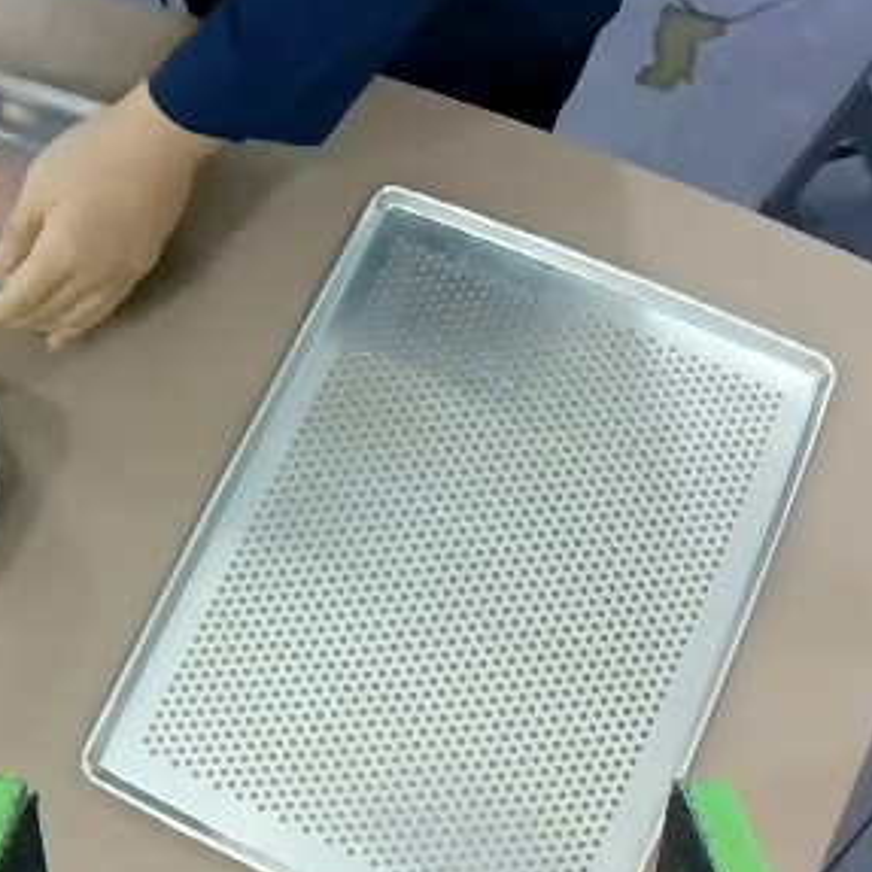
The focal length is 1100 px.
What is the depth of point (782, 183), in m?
1.486
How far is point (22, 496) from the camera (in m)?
0.661
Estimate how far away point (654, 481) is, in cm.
62.0
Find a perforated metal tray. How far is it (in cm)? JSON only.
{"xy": [420, 685], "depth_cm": 60.4}
